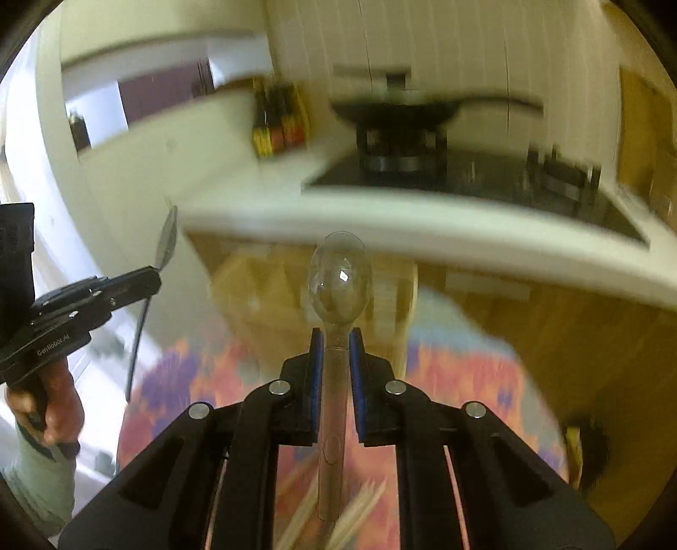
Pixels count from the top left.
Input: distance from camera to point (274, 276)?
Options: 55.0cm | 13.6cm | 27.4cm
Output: 27.4cm
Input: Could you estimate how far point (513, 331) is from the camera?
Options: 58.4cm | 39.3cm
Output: 39.3cm
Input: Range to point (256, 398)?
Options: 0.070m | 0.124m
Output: 0.070m
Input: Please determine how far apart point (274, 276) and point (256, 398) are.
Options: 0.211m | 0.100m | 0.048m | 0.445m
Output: 0.211m
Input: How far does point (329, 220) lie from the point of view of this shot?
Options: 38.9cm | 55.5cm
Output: 38.9cm
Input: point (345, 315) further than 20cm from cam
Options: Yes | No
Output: No
